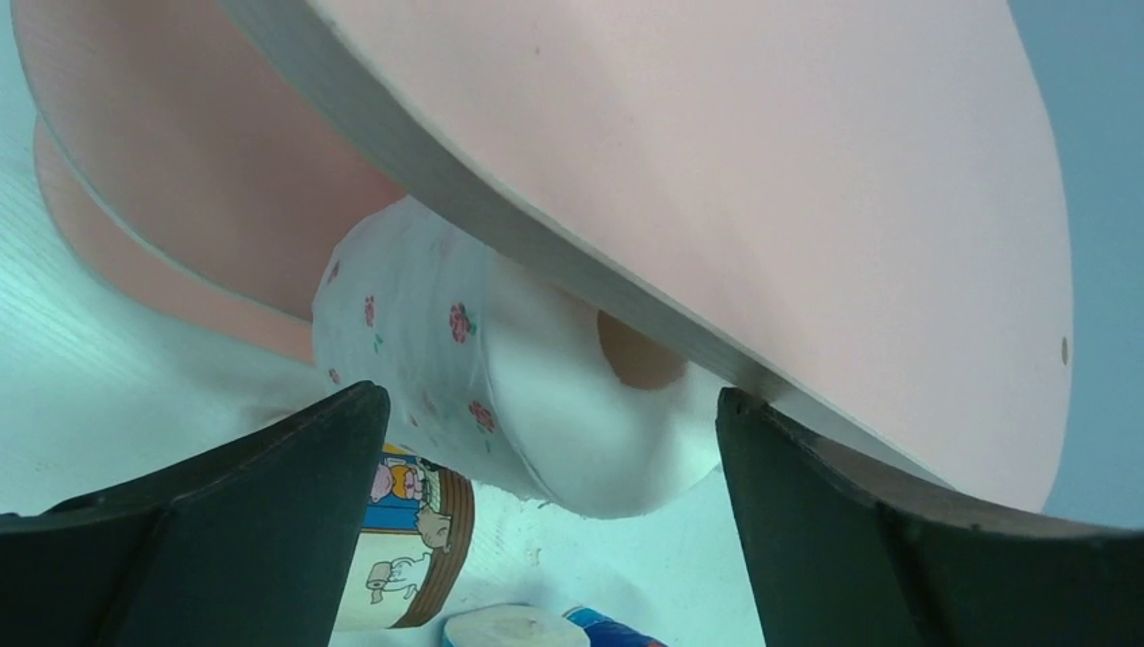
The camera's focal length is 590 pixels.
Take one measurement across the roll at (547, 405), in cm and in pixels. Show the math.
True size ≈ 14.0 cm
Edge pixels: (325, 275), (686, 487)
Apparent size = √((686 − 325)² + (487 − 275)²) = 419 px
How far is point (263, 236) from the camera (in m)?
0.20
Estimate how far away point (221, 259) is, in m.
0.19
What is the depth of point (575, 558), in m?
0.55
